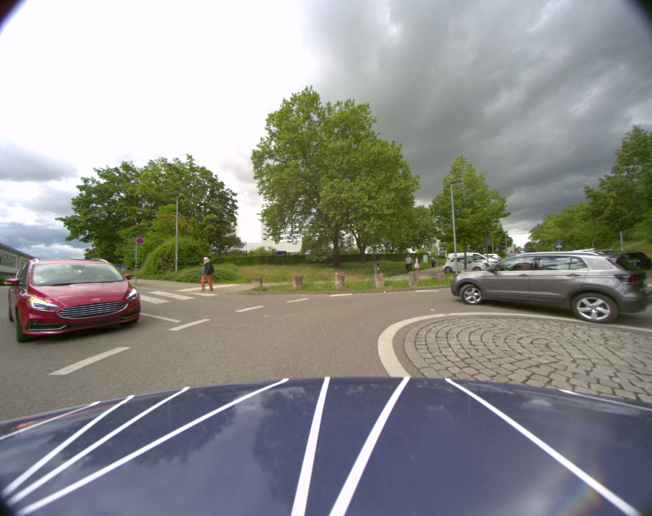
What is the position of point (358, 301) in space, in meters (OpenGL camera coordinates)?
(1.18, -1.59, -8.57)

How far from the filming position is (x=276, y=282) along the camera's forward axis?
51.9ft

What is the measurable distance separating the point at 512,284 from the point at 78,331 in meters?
10.0

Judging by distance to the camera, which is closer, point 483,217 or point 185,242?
point 483,217

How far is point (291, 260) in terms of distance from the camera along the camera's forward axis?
3161 cm

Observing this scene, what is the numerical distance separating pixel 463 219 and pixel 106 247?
42148 millimetres

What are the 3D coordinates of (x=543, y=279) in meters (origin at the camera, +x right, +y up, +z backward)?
(5.38, -0.53, -5.75)

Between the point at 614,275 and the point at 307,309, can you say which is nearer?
the point at 614,275

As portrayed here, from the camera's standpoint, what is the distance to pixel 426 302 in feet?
26.4

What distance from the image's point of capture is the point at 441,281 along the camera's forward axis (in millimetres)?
12272

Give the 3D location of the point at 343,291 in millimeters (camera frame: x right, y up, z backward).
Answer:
(777, -1507, -10380)

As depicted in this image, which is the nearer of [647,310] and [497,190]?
[647,310]

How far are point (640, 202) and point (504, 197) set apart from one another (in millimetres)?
6854

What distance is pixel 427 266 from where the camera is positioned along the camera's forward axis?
2932 cm

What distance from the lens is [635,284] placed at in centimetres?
457

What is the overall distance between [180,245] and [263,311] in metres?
14.1

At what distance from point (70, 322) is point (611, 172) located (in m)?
26.0

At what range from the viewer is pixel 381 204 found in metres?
17.3

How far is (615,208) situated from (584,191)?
1.86m

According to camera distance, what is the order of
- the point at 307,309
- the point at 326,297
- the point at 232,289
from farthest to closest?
the point at 232,289, the point at 326,297, the point at 307,309

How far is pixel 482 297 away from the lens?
7.00 m

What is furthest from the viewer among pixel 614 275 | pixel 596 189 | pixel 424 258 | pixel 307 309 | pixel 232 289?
pixel 424 258

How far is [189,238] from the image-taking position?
19216 mm
